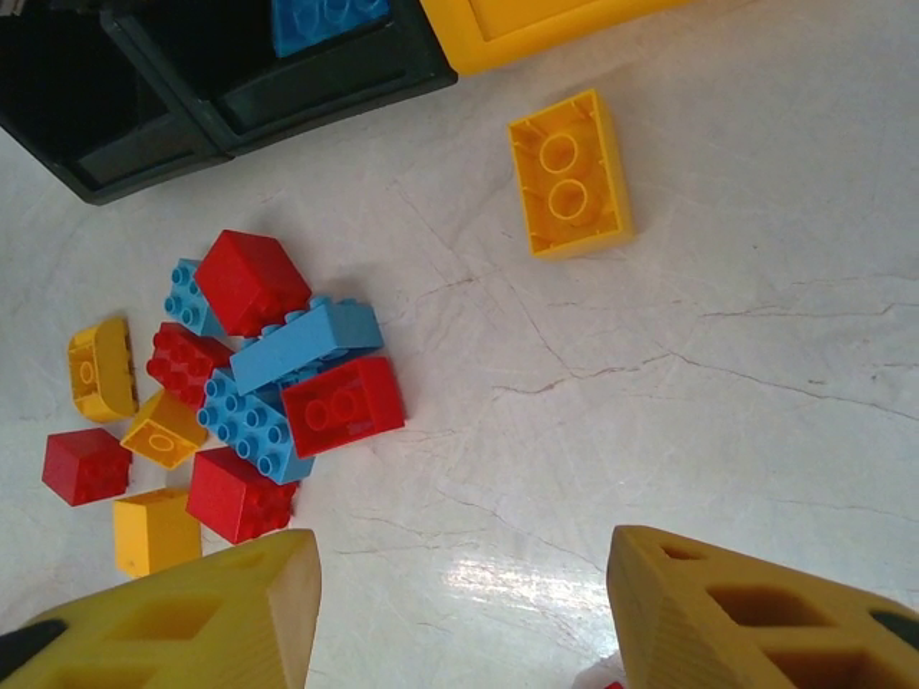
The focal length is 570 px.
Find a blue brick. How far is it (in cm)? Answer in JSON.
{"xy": [326, 336], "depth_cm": 22.7}
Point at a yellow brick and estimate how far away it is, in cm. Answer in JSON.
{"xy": [164, 434], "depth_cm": 30.5}
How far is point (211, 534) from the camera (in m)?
0.32
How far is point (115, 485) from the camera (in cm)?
35.1
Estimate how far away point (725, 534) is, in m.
0.18
